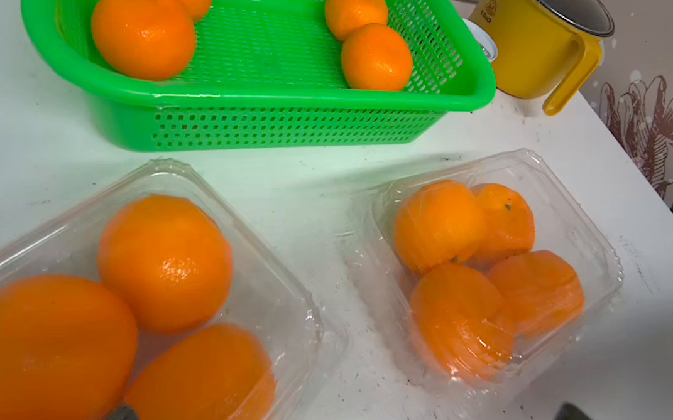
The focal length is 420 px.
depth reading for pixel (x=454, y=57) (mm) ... 427
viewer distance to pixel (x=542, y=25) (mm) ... 503
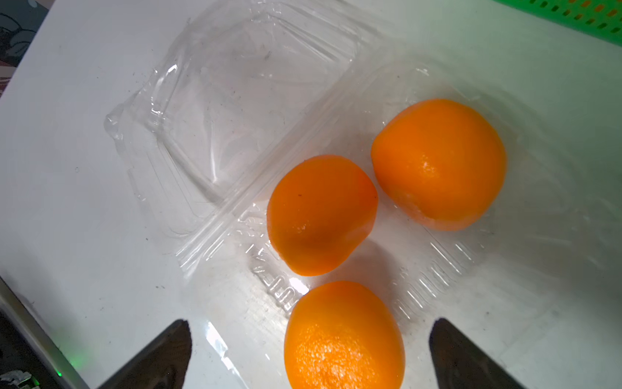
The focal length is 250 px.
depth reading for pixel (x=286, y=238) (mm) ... 143
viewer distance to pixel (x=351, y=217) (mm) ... 139
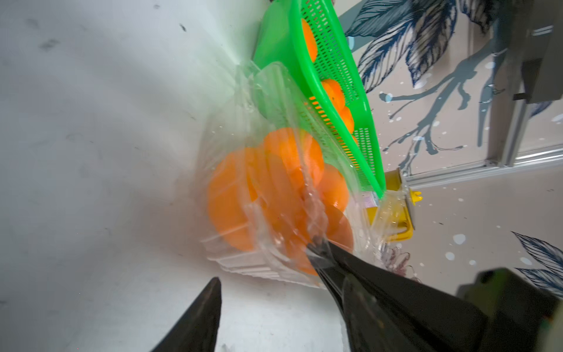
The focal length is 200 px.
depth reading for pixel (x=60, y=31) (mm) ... 115
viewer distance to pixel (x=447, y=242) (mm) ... 650
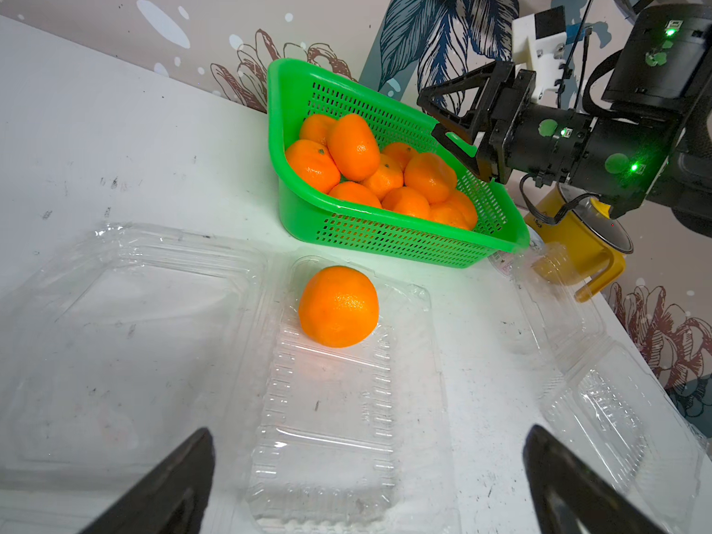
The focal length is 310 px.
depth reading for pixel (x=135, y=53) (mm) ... 448
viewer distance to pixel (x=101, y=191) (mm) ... 306
